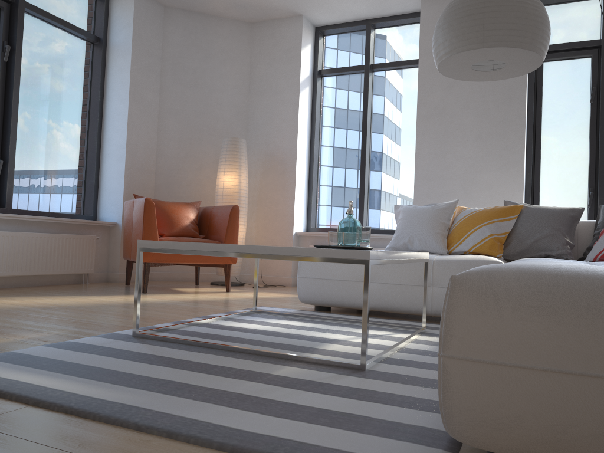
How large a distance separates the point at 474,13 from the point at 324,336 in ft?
5.75

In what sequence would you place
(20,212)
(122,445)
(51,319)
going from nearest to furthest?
(122,445) → (51,319) → (20,212)

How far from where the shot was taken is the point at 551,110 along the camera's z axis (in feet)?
16.8

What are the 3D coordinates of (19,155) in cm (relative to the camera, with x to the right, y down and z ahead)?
(-254, -64, 470)

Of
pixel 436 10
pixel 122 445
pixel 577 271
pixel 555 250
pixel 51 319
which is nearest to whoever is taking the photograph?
pixel 577 271

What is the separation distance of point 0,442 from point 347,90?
5420mm

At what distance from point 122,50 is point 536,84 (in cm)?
417

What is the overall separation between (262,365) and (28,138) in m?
3.94

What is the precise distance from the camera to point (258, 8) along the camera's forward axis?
5680 mm

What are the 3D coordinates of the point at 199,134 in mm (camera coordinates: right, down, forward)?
(-1139, -1021, 5822)

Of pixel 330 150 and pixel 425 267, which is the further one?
pixel 330 150

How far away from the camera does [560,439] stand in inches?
39.7

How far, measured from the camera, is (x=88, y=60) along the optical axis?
537cm

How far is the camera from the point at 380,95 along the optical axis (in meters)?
5.85

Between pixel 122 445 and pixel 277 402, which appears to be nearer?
pixel 122 445

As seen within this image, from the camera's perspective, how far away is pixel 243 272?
594cm

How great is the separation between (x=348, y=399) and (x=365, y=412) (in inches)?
4.5

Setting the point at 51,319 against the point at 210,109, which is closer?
the point at 51,319

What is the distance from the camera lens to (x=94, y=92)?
5.39 metres

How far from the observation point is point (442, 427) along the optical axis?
4.31ft

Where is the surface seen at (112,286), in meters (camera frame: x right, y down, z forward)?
(-1.74, 0.55, 4.81)

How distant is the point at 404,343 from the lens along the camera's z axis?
2.42 meters

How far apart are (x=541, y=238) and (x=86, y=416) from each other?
3173mm
